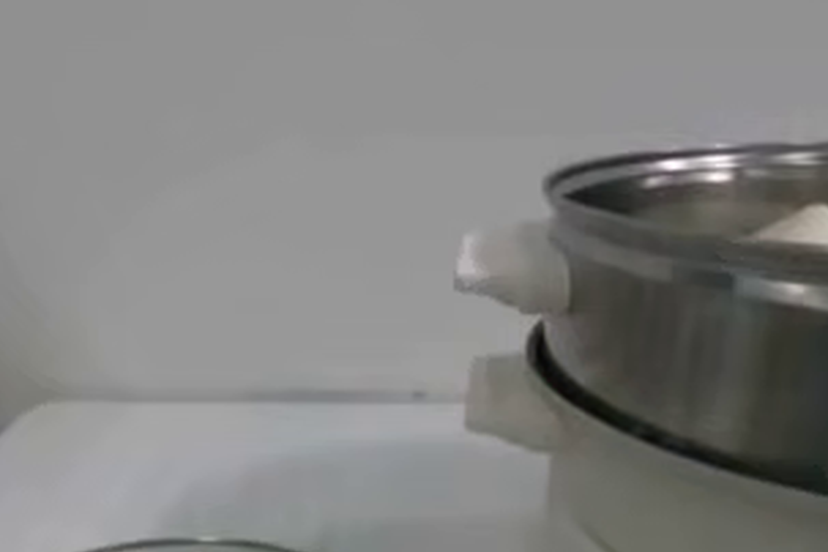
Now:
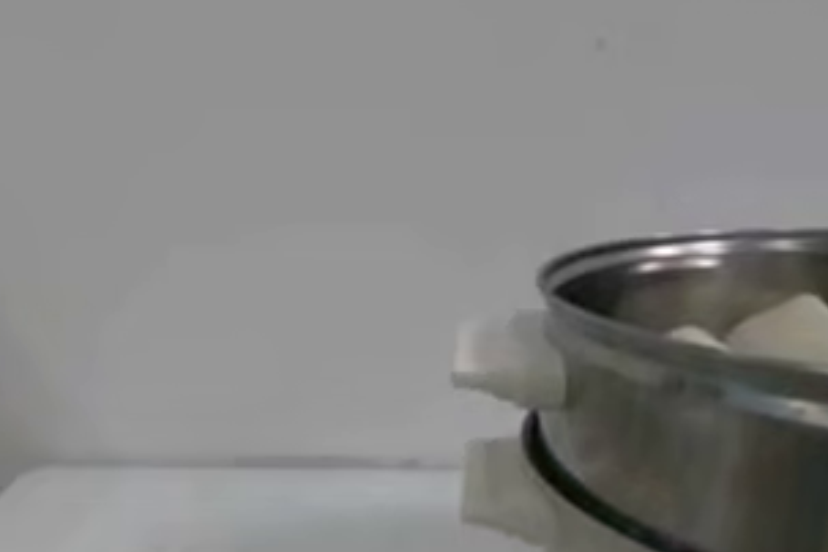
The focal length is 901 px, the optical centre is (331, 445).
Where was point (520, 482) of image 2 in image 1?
[524, 390]
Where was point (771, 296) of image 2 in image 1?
[783, 208]
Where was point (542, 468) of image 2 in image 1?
[548, 378]
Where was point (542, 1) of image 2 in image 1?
out of view
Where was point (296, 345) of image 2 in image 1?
[302, 276]
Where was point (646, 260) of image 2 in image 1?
[654, 174]
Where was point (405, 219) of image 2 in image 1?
[412, 146]
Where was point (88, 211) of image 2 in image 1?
[91, 140]
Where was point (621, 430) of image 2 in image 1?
[628, 328]
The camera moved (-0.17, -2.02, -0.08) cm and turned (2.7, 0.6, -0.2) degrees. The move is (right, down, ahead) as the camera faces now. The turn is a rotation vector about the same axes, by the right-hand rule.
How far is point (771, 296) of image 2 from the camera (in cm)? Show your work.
Match in image 1: (783, 208)
Lens distortion: small
Corrected for the turn = (783, 208) rotated by (-2.7, -0.6, 0.2) degrees = (767, 255)
Disparity in y = 255 − 296 = -41 px
Pixels from centre = 255 − 445 = -190 px
Depth = (focal length × move down − pixels from centre × move ahead) ÷ disparity = (901 × (-2.02) − (-190) × (-0.08)) ÷ (-41) = (-1820.02 − 15.2) ÷ (-41) = -1835.22 ÷ (-41) = 44.8 cm
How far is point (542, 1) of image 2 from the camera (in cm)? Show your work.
Match in image 1: out of view, so can't triangulate
Depth by eye ≈ 62.6 cm
